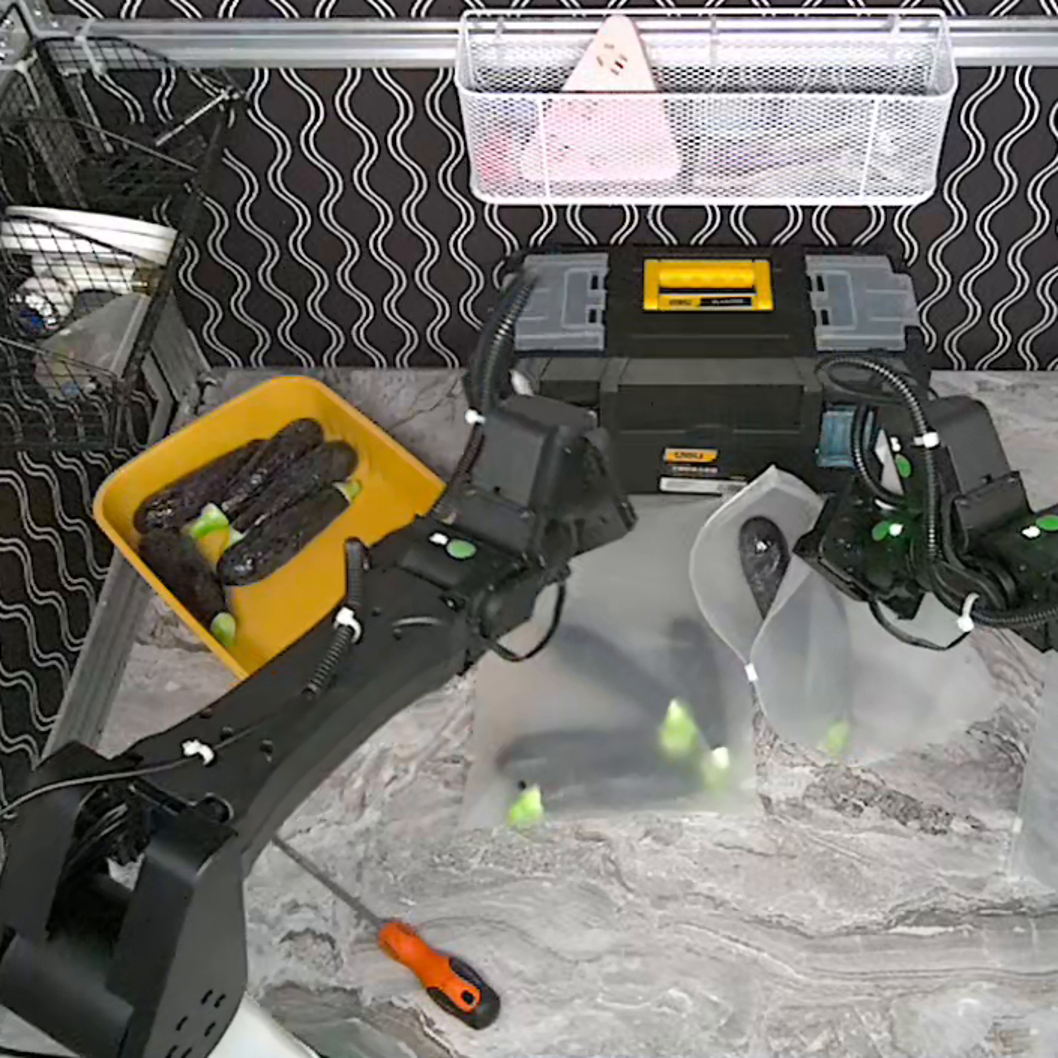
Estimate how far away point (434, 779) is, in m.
0.94
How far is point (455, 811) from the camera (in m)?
0.91
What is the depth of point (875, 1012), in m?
0.83
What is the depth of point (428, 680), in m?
0.59
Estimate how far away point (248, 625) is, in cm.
102.9
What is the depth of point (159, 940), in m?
0.43
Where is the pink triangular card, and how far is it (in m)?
(610, 123), 0.883 m
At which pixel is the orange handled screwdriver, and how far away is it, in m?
(452, 983), 0.810 m
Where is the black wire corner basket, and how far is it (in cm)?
(32, 273), 88.5 cm
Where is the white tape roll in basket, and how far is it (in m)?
(60, 249), 0.805 m
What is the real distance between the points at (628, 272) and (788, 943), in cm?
60.9
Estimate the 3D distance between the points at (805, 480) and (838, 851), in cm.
29.9
